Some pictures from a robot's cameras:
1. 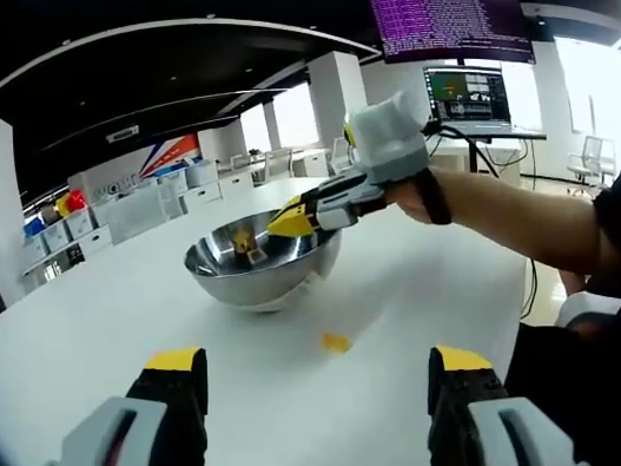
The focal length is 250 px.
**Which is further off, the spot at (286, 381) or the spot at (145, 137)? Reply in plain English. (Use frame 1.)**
It would be the spot at (145, 137).

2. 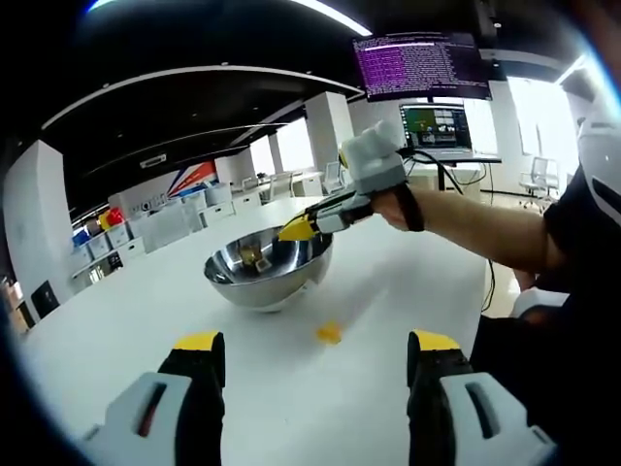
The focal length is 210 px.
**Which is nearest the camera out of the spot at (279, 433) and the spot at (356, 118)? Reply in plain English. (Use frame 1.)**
The spot at (279, 433) is the nearer one.

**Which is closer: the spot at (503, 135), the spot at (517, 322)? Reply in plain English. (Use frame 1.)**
The spot at (517, 322).

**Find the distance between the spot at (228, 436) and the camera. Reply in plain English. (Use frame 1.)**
Its depth is about 14.3 cm.

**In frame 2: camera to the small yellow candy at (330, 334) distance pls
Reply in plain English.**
23.3 cm or so.

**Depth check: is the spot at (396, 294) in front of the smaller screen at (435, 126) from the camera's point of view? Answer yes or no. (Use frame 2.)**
yes

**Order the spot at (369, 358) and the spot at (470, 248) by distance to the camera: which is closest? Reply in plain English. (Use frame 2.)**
The spot at (369, 358) is nearer.

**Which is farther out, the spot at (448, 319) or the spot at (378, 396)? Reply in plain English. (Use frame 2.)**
The spot at (448, 319) lies farther out.

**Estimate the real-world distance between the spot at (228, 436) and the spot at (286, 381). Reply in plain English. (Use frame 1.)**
Roughly 7.5 cm in a straight line.

